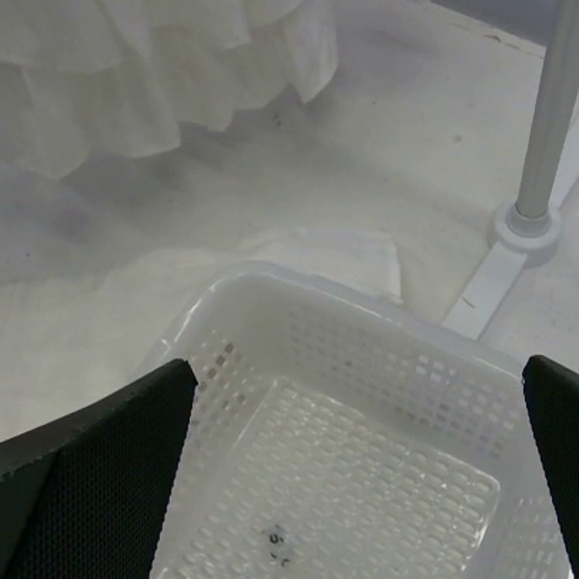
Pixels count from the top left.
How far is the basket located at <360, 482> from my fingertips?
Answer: Around 10.6 inches.
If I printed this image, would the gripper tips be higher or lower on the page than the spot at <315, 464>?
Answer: Higher.
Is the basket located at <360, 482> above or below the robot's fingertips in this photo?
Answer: Below.
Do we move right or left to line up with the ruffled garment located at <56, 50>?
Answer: Left.
